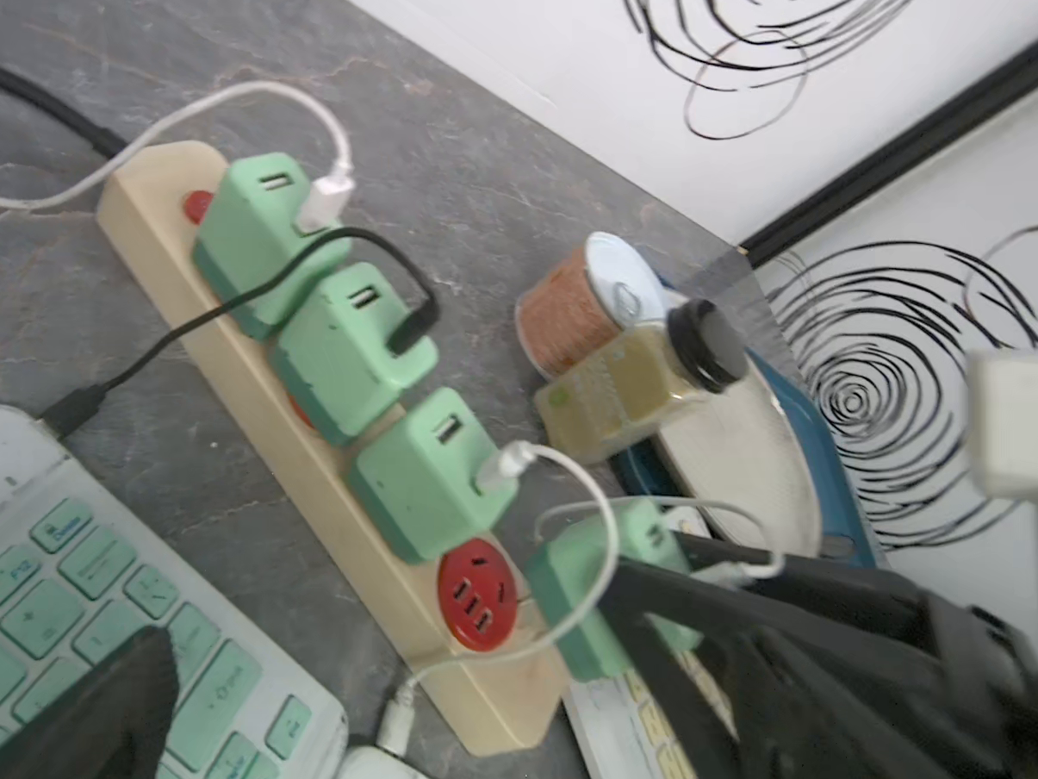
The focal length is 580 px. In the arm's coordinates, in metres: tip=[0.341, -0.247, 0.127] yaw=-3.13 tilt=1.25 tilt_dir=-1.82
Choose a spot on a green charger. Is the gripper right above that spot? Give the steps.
Green charger: at (413, 472)
Spot straight below the gripper: (213, 725)
Offset right in the image: about 0.025 m
Offset up in the image: about 0.056 m
Image right, in the arm's axes = (cos(yaw), sin(yaw)) = (cos(-3.13), sin(-3.13)) = (-1.000, -0.012)
Image up, in the arm's axes = (-sin(yaw), cos(yaw)) = (0.012, -1.000)
Move = offset right * image right + offset up * image up = 0.025 * (-1.000, -0.012) + 0.056 * (0.012, -1.000) = (-0.024, -0.056) m
New position = tip + move = (0.341, -0.247) + (-0.024, -0.056) = (0.317, -0.303) m
Length of the move = sqrt((-0.024)^2 + (-0.056)^2) = 0.061 m
Lined up (within 0.02 m)? 0.061 >= 0.02, so no
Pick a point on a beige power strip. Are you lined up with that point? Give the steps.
Beige power strip: at (499, 702)
Spot straight below the gripper: (213, 725)
Offset right in the image: about 0.088 m
Offset up in the image: about 0.009 m
Image right, in the arm's axes = (cos(yaw), sin(yaw)) = (cos(-3.13), sin(-3.13)) = (-1.000, -0.012)
Image up, in the arm's axes = (-sin(yaw), cos(yaw)) = (0.012, -1.000)
Move = offset right * image right + offset up * image up = 0.088 * (-1.000, -0.012) + 0.009 * (0.012, -1.000) = (-0.088, -0.010) m
New position = tip + move = (0.341, -0.247) + (-0.088, -0.010) = (0.253, -0.257) m
Length of the move = sqrt((-0.088)^2 + (-0.010)^2) = 0.089 m
Lined up (within 0.02 m)? 0.089 >= 0.02, so no
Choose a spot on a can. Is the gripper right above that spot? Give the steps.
Can: at (596, 293)
Spot straight below the gripper: (213, 725)
Offset right in the image: about 0.141 m
Offset up in the image: about 0.189 m
Image right, in the arm's axes = (cos(yaw), sin(yaw)) = (cos(-3.13), sin(-3.13)) = (-1.000, -0.012)
Image up, in the arm's axes = (-sin(yaw), cos(yaw)) = (0.012, -1.000)
Move = offset right * image right + offset up * image up = 0.141 * (-1.000, -0.012) + 0.189 * (0.012, -1.000) = (-0.139, -0.191) m
New position = tip + move = (0.341, -0.247) + (-0.139, -0.191) = (0.202, -0.438) m
Length of the move = sqrt((-0.139)^2 + (-0.191)^2) = 0.236 m
Lined up (within 0.02 m)? 0.236 >= 0.02, so no
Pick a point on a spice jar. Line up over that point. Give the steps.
Spice jar: at (637, 383)
Spot straight below the gripper: (213, 725)
Offset right in the image: about 0.148 m
Offset up in the image: about 0.132 m
Image right, in the arm's axes = (cos(yaw), sin(yaw)) = (cos(-3.13), sin(-3.13)) = (-1.000, -0.012)
Image up, in the arm's axes = (-sin(yaw), cos(yaw)) = (0.012, -1.000)
Move = offset right * image right + offset up * image up = 0.148 * (-1.000, -0.012) + 0.132 * (0.012, -1.000) = (-0.146, -0.134) m
New position = tip + move = (0.341, -0.247) + (-0.146, -0.134) = (0.195, -0.381) m
Length of the move = sqrt((-0.146)^2 + (-0.134)^2) = 0.198 m
Lined up already (within 0.02 m)? 0.198 >= 0.02, so no
